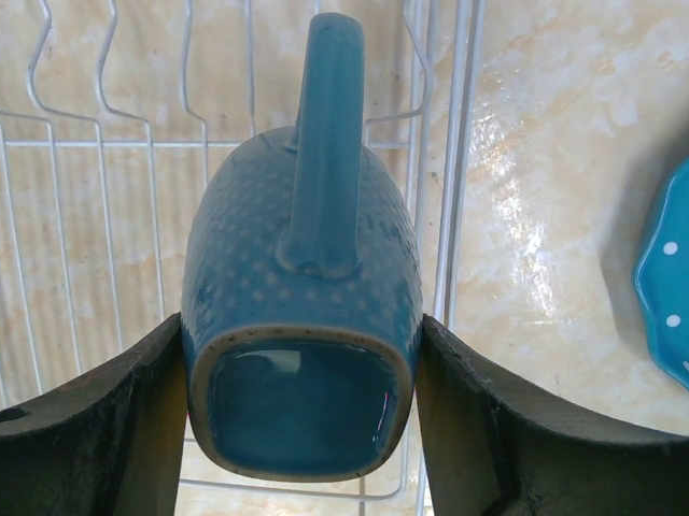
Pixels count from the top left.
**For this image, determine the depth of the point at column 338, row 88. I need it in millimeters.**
111

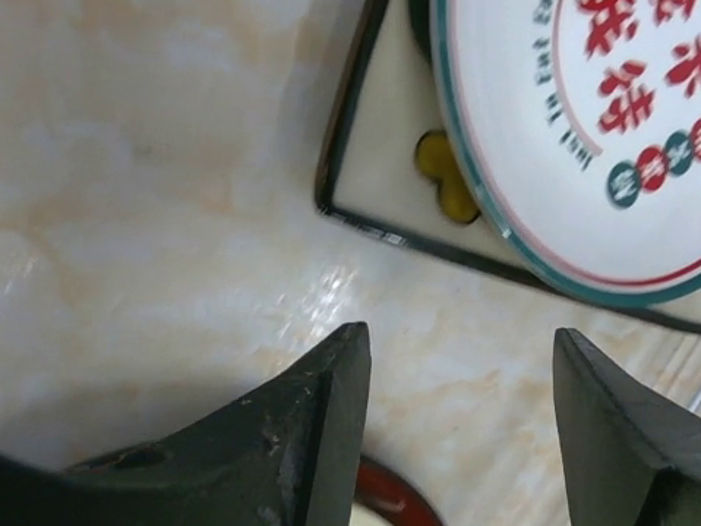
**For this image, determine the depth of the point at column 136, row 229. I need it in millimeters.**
191

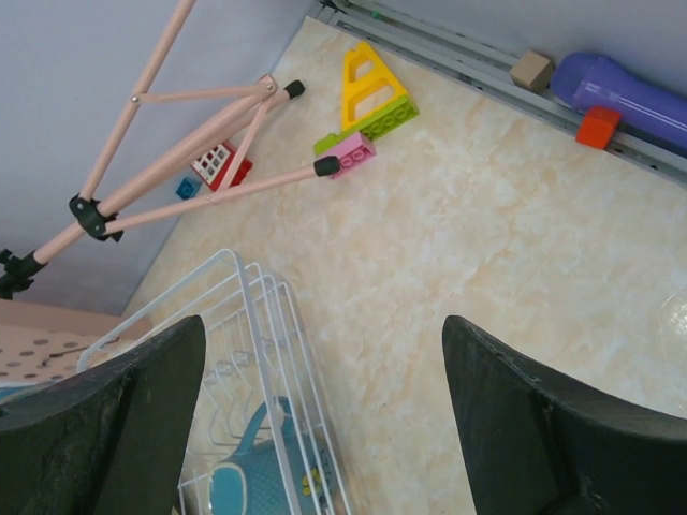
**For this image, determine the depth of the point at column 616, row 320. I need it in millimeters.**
375

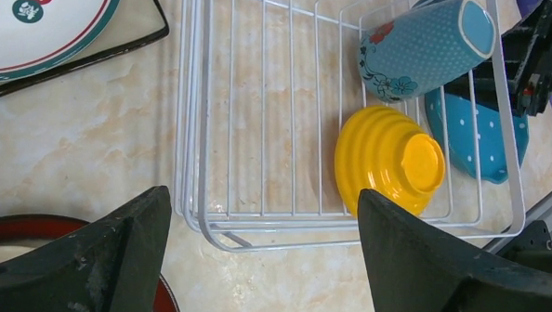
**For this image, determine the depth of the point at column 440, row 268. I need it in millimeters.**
81

